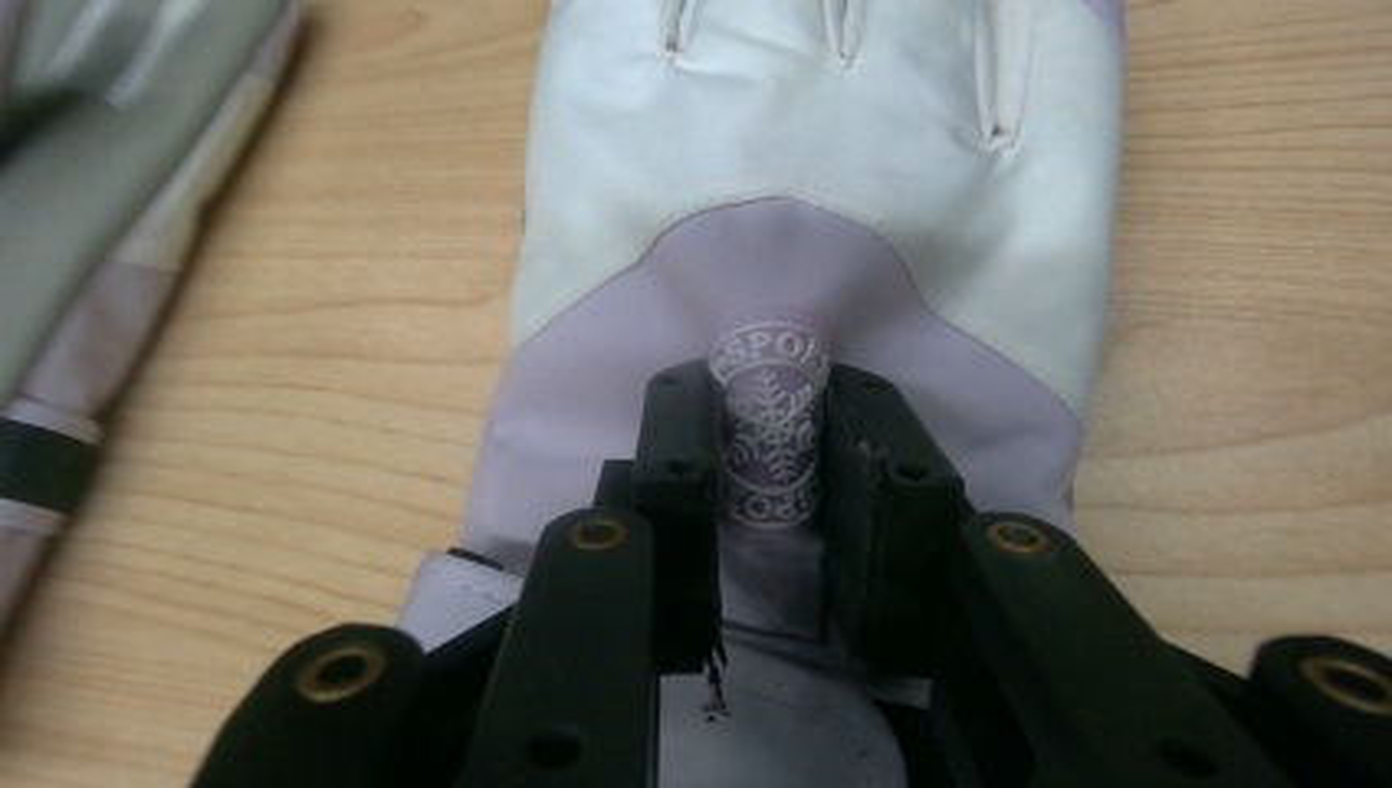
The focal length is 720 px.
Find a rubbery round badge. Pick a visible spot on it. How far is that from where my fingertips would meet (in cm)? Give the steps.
Where the fingertips would meet: at (751, 435), depth ~ 11.2 cm
Rubbery round badge: at (769, 356), depth ~ 8.4 cm
Forward = object depth - fingertip depth = 8.4 - 11.2 = -2.8 cm
Right of the fingertips ~ 0.0 cm
Down from the fingertips ~ -1.1 cm
Total distance = sqrt(forward**2 + right**2 + down**2) = sqrt((-2.8)**2 + 0.0**2 + (-1.1)**2) = 3.0 cm
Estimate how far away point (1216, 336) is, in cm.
13.1
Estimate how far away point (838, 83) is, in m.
0.092
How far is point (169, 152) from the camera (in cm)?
17.6
